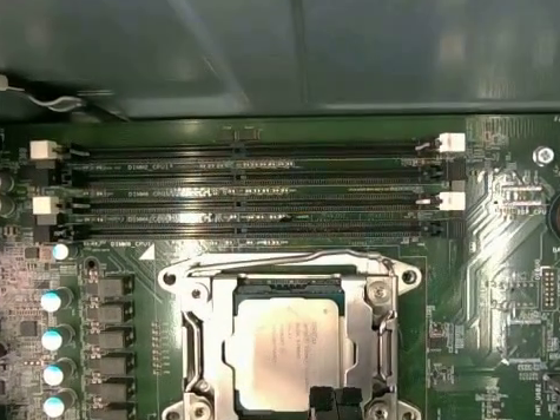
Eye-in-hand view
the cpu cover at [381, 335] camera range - 7 inches
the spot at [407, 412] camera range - 7 inches
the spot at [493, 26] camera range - 4 inches
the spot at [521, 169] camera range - 7 inches
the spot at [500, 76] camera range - 5 inches
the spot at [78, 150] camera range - 7 inches
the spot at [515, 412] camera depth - 7 inches
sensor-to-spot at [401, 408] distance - 7 inches
